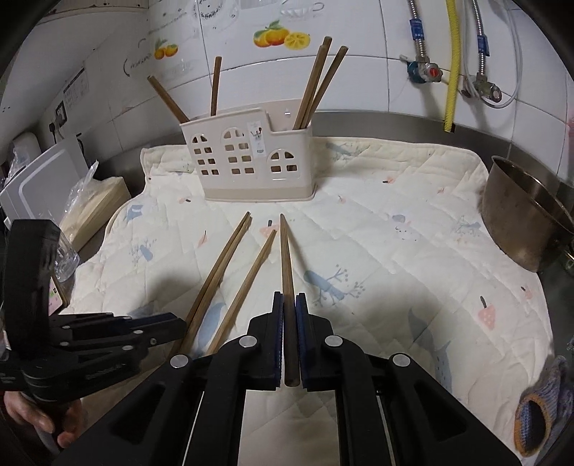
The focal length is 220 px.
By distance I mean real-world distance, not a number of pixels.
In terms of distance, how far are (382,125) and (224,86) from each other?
0.303 metres

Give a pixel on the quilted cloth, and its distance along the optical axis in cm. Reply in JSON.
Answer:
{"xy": [394, 233], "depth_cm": 24.6}

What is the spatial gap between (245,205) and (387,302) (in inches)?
9.59

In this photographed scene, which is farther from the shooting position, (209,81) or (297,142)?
(209,81)

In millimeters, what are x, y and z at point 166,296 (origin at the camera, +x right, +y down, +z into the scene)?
(-133, 59, 217)

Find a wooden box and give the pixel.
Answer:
(96, 204)

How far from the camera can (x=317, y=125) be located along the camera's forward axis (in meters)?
0.347

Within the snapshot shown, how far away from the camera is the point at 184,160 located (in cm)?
40.0

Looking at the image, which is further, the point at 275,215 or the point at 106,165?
the point at 106,165

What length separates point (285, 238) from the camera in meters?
0.239

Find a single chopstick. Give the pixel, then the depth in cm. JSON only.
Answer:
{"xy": [247, 283], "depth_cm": 21.2}

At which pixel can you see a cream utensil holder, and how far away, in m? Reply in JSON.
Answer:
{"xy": [251, 161], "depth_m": 0.292}

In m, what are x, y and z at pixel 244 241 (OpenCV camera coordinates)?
(-0.052, -0.004, 0.269)

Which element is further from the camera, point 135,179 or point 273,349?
point 135,179

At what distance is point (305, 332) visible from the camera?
82 millimetres

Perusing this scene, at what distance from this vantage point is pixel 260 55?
0.286m

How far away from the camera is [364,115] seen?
32.0 cm

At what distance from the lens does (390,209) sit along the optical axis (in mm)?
282

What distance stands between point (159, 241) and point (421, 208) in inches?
15.36

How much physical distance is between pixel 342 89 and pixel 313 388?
41.6cm

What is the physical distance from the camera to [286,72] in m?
0.305

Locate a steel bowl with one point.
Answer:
(520,215)

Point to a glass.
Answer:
(66, 258)
